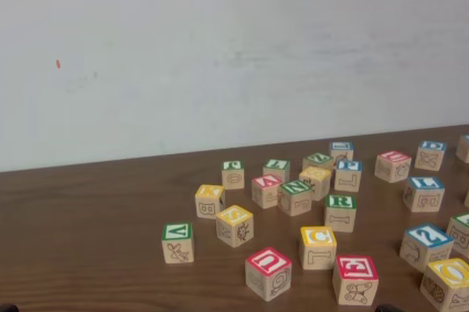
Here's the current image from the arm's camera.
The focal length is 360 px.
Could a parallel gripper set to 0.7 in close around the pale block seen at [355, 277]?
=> No.
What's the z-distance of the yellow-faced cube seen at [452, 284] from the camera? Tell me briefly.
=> Around 10.8 in.
